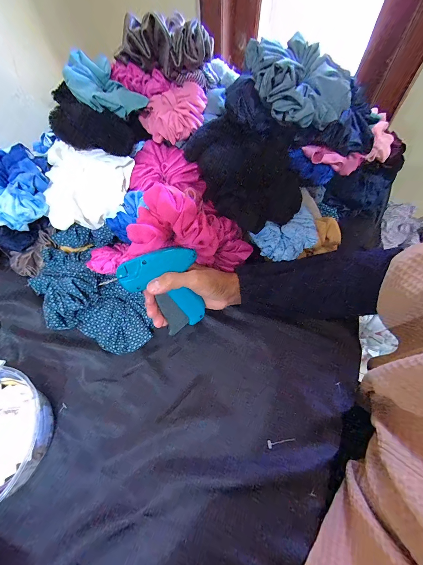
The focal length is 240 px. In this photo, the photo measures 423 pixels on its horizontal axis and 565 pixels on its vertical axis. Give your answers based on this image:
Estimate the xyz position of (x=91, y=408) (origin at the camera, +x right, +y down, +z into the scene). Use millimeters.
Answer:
(-154, 160, 301)

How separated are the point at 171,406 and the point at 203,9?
2.694 ft

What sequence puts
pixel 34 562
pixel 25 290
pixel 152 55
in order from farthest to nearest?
1. pixel 25 290
2. pixel 152 55
3. pixel 34 562

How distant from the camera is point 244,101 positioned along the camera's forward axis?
11.64 inches

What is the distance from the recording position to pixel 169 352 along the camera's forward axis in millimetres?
338

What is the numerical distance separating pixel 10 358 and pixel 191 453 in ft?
0.92

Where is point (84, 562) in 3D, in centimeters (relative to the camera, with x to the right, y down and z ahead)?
(-12.2, 26.7, 22.7)

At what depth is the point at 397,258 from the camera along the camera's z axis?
297mm

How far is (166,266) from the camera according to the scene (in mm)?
295

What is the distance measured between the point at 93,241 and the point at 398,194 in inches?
28.33

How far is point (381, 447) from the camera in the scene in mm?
223

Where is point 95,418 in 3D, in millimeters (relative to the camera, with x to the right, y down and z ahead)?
(-146, 171, 296)

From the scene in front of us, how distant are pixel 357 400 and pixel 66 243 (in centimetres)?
47.2

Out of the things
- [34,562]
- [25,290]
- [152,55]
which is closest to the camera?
[34,562]

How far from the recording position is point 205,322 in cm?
35.6

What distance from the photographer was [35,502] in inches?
9.99

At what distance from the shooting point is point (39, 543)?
9.27 inches

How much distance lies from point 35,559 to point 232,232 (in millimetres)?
405

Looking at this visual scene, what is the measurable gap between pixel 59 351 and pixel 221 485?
0.27 metres

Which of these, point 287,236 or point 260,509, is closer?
point 260,509

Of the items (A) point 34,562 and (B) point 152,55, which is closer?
(A) point 34,562

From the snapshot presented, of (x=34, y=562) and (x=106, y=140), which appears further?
(x=106, y=140)

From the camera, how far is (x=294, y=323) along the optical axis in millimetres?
356
